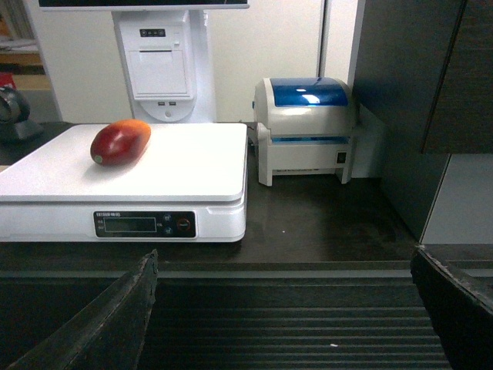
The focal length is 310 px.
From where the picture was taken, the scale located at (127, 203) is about 15 in away.
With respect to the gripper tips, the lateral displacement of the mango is 8 in left.
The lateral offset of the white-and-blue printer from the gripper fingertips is 3 in right.
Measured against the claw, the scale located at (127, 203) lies left.
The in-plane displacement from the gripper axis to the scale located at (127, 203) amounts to 7 in left and 5 in down.
